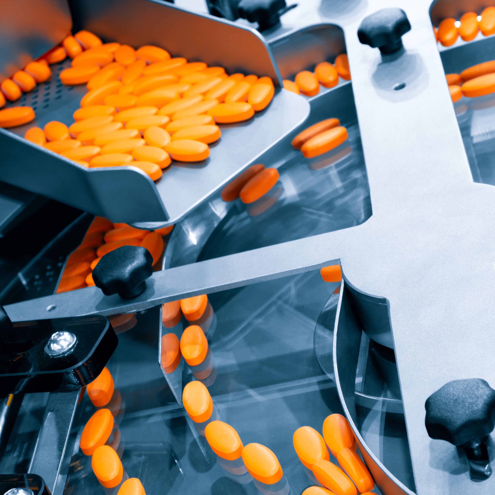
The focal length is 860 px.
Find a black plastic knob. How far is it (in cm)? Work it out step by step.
Location: (123, 272)
Edges: (96, 285), (152, 257)
Size in pixels = sqrt((152 - 96)^2 + (285 - 257)^2) = 63 px
Actual size ≈ 2.1 cm
Distance = focal length * actual size / size in pixels = 860 * 2.1 / 63 = 28.7 cm
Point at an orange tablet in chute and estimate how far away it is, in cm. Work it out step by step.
Location: (199, 133)
Edges: (172, 135), (221, 133)
Size in pixels = sqrt((221 - 172)^2 + (135 - 133)^2) = 49 px
Actual size ≈ 1.9 cm
Distance = focal length * actual size / size in pixels = 860 * 1.9 / 49 = 33.3 cm
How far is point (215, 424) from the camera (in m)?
0.279
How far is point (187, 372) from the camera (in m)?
0.299
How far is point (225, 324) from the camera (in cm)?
31.2
